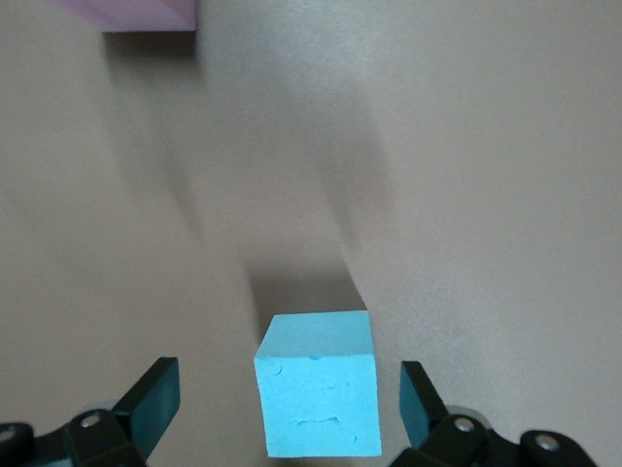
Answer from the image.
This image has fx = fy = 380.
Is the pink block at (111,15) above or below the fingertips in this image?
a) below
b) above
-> b
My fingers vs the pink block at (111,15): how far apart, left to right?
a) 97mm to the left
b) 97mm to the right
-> a
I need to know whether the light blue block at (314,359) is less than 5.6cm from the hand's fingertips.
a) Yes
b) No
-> a
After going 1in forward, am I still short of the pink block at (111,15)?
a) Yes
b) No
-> a
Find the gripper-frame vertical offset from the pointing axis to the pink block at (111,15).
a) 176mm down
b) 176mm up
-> b
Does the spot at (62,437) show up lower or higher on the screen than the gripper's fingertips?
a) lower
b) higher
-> a
